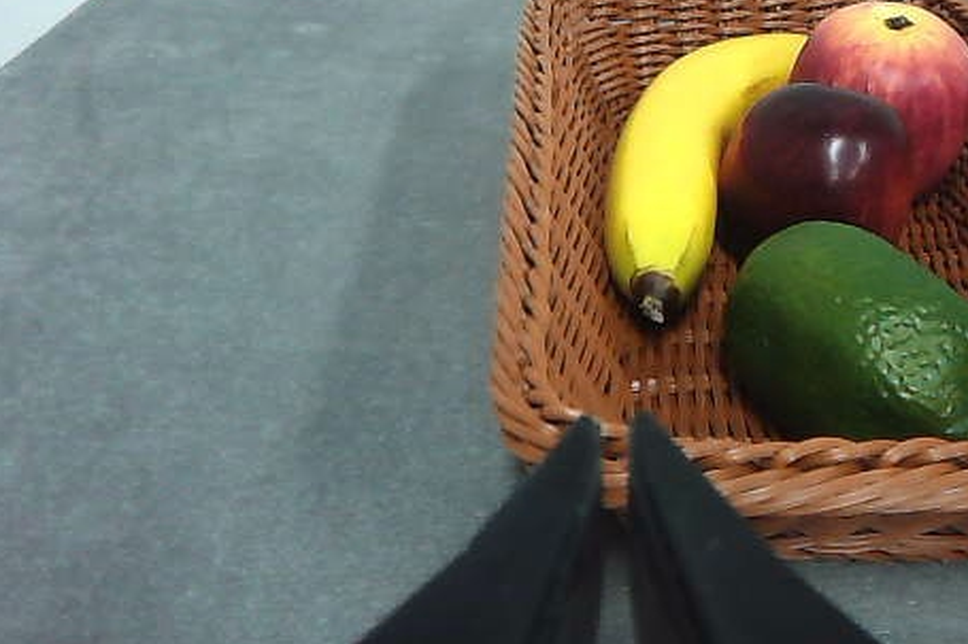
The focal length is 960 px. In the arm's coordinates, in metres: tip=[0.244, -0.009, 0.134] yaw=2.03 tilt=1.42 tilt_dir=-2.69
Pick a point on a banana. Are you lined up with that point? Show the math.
Banana: pixel (679, 156)
Going straight down, the gripper lands: below the image
Offset right in the image ≈ 0.022 m
Offset up in the image ≈ 0.193 m
Image right, in the arm's axes = (cos(yaw), sin(yaw)) = (cos(2.03), sin(2.03)) = (-0.443, 0.896)
Image up, in the arm's axes = (-sin(yaw), cos(yaw)) = (-0.896, -0.443)
Move = offset right × image right + offset up × image up = 0.022 × (-0.443, 0.896) + 0.193 × (-0.896, -0.443) = (-0.183, -0.066) m
New position = tip + move = (0.244, -0.009) + (-0.183, -0.066) = (0.061, -0.075) m
Distance to move = √((-0.183)² + (-0.066)²) = 0.195 m
Lined up (within 0.02 m)? 0.195 ≥ 0.02, so no
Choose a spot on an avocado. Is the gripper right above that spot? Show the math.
Avocado: pixel (866, 334)
Going straight down, the gripper lands: below the image
Offset right in the image ≈ 0.063 m
Offset up in the image ≈ 0.100 m
Image right, in the arm's axes = (cos(yaw), sin(yaw)) = (cos(2.03), sin(2.03)) = (-0.443, 0.896)
Image up, in the arm's axes = (-sin(yaw), cos(yaw)) = (-0.896, -0.443)
Move = offset right × image right + offset up × image up = 0.063 × (-0.443, 0.896) + 0.100 × (-0.896, -0.443) = (-0.118, 0.012) m
New position = tip + move = (0.244, -0.009) + (-0.118, 0.012) = (0.126, 0.003) m
Distance to move = √((-0.118)² + 0.012²) = 0.119 m
Lined up (within 0.02 m)? 0.119 ≥ 0.02, so no
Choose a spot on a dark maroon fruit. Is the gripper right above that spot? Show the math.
Dark maroon fruit: pixel (818, 151)
Going straight down, the gripper lands: below the image
Offset right in the image ≈ 0.064 m
Offset up in the image ≈ 0.177 m
Image right, in the arm's axes = (cos(yaw), sin(yaw)) = (cos(2.03), sin(2.03)) = (-0.443, 0.896)
Image up, in the arm's axes = (-sin(yaw), cos(yaw)) = (-0.896, -0.443)
Move = offset right × image right + offset up × image up = 0.064 × (-0.443, 0.896) + 0.177 × (-0.896, -0.443) = (-0.187, -0.021) m
New position = tip + move = (0.244, -0.009) + (-0.187, -0.021) = (0.057, -0.030) m
Distance to move = √((-0.187)² + (-0.021)²) = 0.188 m
Lined up (within 0.02 m)? 0.188 ≥ 0.02, so no
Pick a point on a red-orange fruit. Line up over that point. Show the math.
Red-orange fruit: pixel (896, 69)
Going straight down, the gripper lands: below the image
Offset right in the image ≈ 0.098 m
Offset up in the image ≈ 0.220 m
Image right, in the arm's axes = (cos(yaw), sin(yaw)) = (cos(2.03), sin(2.03)) = (-0.443, 0.896)
Image up, in the arm's axes = (-sin(yaw), cos(yaw)) = (-0.896, -0.443)
Move = offset right × image right + offset up × image up = 0.098 × (-0.443, 0.896) + 0.220 × (-0.896, -0.443) = (-0.241, -0.010) m
New position = tip + move = (0.244, -0.009) + (-0.241, -0.010) = (0.003, -0.019) m
Distance to move = √((-0.241)² + (-0.010)²) = 0.241 m
Lined up already (within 0.02 m)? 0.241 ≥ 0.02, so no
